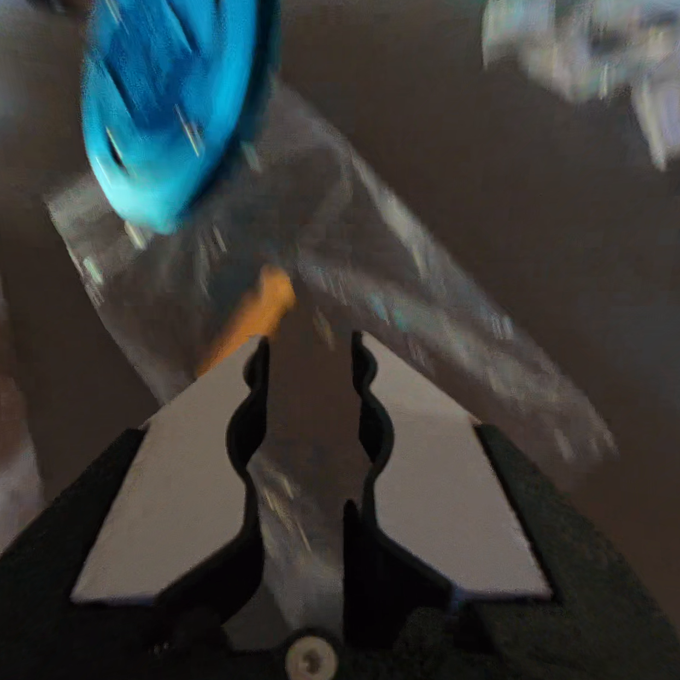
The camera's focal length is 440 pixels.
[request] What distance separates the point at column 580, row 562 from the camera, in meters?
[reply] Roughly 0.066 m.
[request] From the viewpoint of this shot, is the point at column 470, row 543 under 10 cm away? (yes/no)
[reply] Yes.
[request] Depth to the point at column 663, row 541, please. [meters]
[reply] Maybe 0.161 m.
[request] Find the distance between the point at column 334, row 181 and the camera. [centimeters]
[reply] Maybe 27.0 cm.
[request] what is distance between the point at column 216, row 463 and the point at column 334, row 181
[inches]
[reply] It's about 8.7 in.
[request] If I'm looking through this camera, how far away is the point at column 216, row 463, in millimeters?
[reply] It's roughly 81 mm from the lens.
